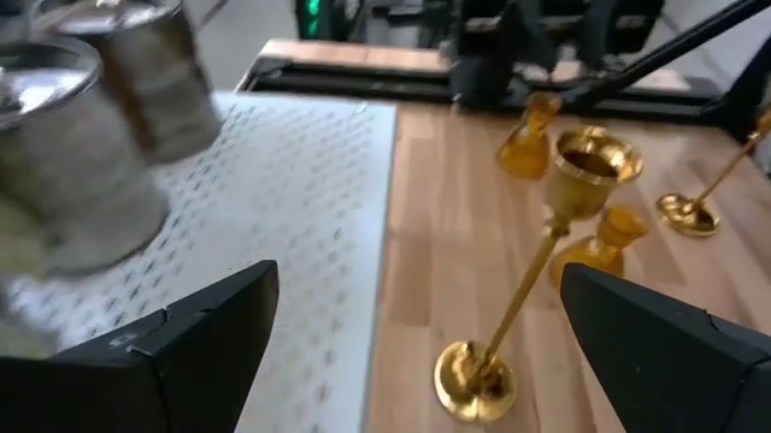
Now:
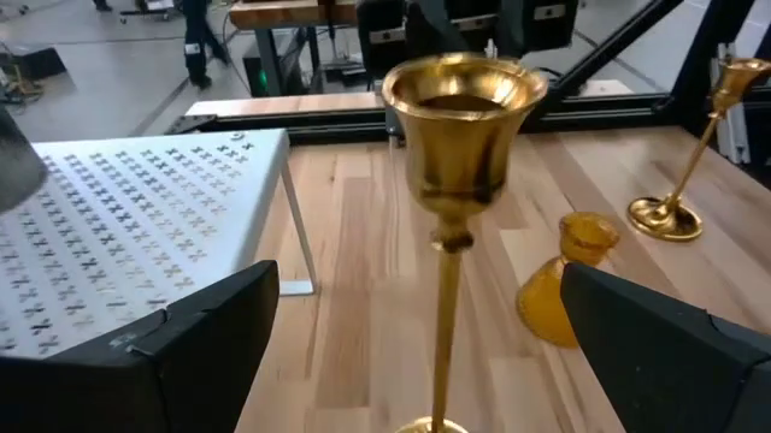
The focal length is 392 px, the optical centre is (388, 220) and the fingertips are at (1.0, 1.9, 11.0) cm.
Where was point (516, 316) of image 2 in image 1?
[548, 276]
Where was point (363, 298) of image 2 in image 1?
[426, 245]
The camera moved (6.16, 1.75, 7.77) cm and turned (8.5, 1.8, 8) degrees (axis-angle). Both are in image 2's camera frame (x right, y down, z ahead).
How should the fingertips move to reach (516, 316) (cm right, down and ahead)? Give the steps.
Same point in image 1: (548, 276)
Lens distortion: small
Without the rotation = (548, 276) rotated by (-8.5, -1.8, -8) degrees = (549, 313)
Parallax in x = 549 - 516 = 33 px
Pixels from centre = 549 - 388 = 161 px
Depth = (focal length × move right - pixels from centre × move ahead) / parallax = (392 × 6.16 - 161 × 7.77) / 33 = (2414.72 - 1250.97) / 33 = 1163.75 / 33 = 35.3 cm
Right of the camera ≈ 11.5 cm
Down from the camera ≈ 8.8 cm
Offset = (right, down, depth) - fingertips = (11.5, 8.8, 35.3) - (1.0, 1.9, 11.0) = (10.5, 6.9, 24.3) cm
Between the fingers? no
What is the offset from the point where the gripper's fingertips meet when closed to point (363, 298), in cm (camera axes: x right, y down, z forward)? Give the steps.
Same point in image 1: (426, 245)
Lens distortion: small
Without the rotation = (426, 245) rotated by (-8.5, -1.8, -8) degrees = (422, 299)
Parallax in x = 422 - 363 = 59 px
Pixels from centre = 422 - 388 = 34 px
Depth = (focal length × move right - pixels from centre × move ahead) / parallax = (392 × 6.16 - 34 × 7.77) / 59 = (2414.72 - 264.18) / 59 = 2150.54 / 59 = 36.4 cm
Right of the camera = (x - centre x) × depth / focal length = (363 - 388) × 36.4 / 392 = -2.3 cm
Down from the camera = (y - centre y) × depth / focal length = (298 - 220) × 36.4 / 392 = 7.2 cm
Offset = (right, down, depth) - fingertips = (-2.3, 7.2, 36.4) - (1.0, 1.9, 11.0) = (-3.3, 5.3, 25.4) cm
Between the fingers? no
